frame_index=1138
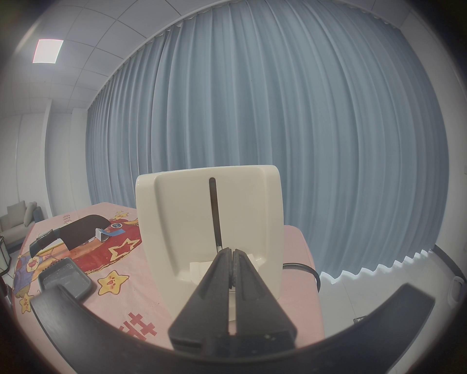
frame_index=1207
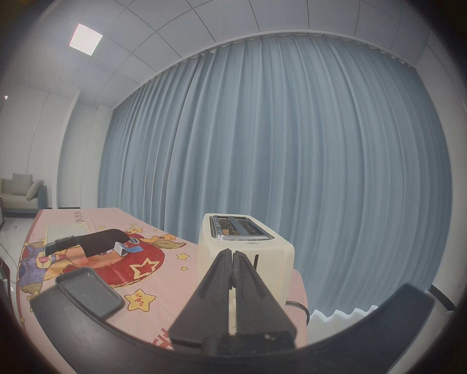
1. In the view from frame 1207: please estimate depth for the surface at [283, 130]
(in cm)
82.5
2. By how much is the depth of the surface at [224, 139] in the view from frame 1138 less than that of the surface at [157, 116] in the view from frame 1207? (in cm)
51.0
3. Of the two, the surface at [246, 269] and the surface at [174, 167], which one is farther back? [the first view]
surface at [174, 167]
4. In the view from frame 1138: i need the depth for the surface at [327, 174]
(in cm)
67.7
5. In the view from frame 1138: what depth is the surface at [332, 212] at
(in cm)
69.9
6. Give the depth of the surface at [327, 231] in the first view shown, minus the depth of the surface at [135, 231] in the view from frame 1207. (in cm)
27.0
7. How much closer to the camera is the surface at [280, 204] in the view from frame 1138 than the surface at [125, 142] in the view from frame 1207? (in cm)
157.8
